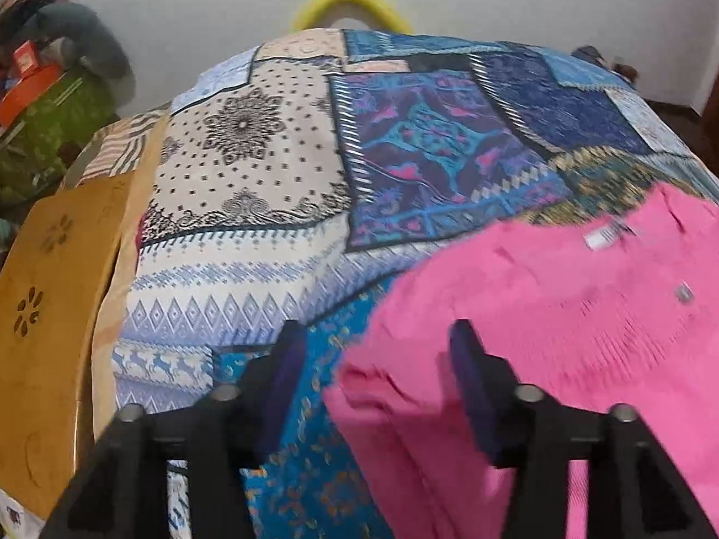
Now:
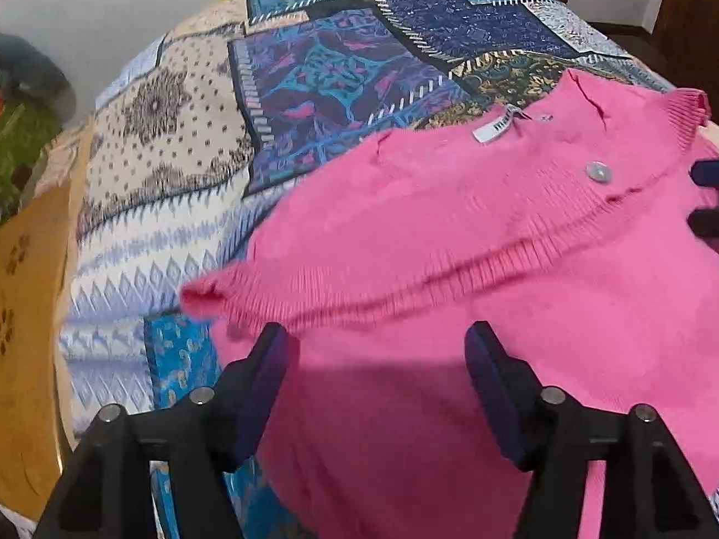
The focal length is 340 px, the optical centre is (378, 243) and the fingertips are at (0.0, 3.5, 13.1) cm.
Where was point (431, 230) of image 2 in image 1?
[565, 335]
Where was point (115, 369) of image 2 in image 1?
[171, 395]
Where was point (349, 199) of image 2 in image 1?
[480, 288]
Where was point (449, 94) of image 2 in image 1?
[554, 187]
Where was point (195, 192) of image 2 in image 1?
[280, 229]
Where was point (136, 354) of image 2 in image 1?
[200, 387]
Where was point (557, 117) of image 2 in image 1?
[652, 234]
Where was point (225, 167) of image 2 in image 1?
[315, 209]
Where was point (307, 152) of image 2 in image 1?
[413, 218]
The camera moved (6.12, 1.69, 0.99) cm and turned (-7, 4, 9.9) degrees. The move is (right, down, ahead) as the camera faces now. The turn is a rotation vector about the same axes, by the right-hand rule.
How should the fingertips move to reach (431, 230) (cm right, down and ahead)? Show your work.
Same point in image 1: (565, 335)
Lens distortion: too large to triangulate
Estimated depth: about 13.9 cm
Right of the camera = (x - centre x) * depth / focal length = (431 - 378) * 13.9 / 340 = 2.2 cm
Down from the camera = (y - centre y) * depth / focal length = (230 - 243) * 13.9 / 340 = -0.5 cm
Offset = (right, down, depth) - fingertips = (2.2, -0.5, 13.9) - (0.0, 3.5, 13.1) = (2.2, -4.0, 0.8) cm
Would the fingertips close on that exact spot? no
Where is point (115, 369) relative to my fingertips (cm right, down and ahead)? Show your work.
Same point in image 1: (171, 395)
Lens distortion: too large to triangulate
Estimated depth: about 19.7 cm
Right of the camera: about -21.1 cm
Down from the camera: about 10.1 cm
Offset = (right, down, depth) - fingertips = (-21.1, 10.1, 19.7) - (0.0, 3.5, 13.1) = (-21.1, 6.6, 6.6) cm
Would the fingertips close on that exact spot? no
